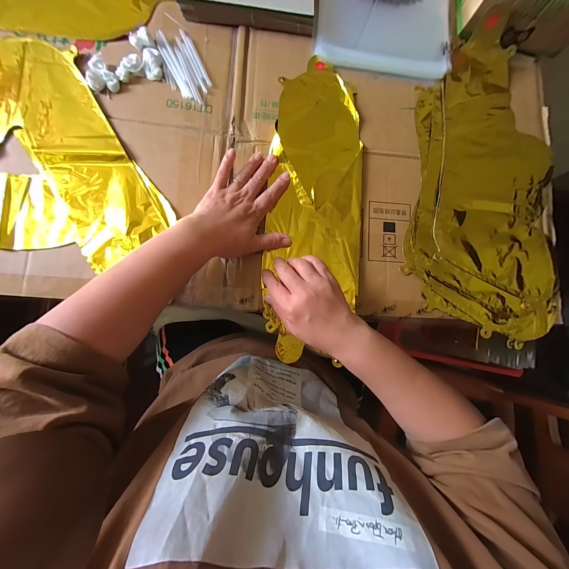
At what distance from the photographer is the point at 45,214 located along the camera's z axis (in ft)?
1.036

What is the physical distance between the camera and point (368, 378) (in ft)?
0.904

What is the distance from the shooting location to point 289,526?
0.179 meters

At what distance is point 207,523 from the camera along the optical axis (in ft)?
0.500

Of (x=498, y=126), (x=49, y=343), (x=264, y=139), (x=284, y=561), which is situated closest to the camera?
(x=284, y=561)

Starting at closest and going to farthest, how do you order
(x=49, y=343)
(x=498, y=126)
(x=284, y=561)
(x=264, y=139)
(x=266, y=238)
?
(x=284, y=561) < (x=49, y=343) < (x=266, y=238) < (x=264, y=139) < (x=498, y=126)

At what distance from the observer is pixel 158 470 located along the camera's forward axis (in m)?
0.187

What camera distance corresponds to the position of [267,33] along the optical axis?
0.370 meters

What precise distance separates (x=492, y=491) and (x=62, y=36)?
2.458ft

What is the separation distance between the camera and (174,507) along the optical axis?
0.157m

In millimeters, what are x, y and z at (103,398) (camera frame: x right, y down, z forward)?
(-167, 105, 223)

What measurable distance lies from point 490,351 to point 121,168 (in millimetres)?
868

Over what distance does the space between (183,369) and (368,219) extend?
0.392 metres

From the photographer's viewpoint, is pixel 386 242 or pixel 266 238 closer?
pixel 266 238

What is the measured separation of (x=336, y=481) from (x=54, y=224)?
0.443 m

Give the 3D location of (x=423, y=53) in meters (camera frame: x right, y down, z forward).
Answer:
(0.229, -0.381, 0.396)

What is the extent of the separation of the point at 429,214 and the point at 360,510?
1.206ft

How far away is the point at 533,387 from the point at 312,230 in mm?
1333

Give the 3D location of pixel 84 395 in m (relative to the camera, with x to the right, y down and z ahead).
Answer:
(-0.173, 0.096, 0.208)

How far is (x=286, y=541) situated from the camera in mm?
171

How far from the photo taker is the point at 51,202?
0.321 meters

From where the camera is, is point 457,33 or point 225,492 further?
point 457,33

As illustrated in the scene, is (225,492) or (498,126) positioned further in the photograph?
(498,126)
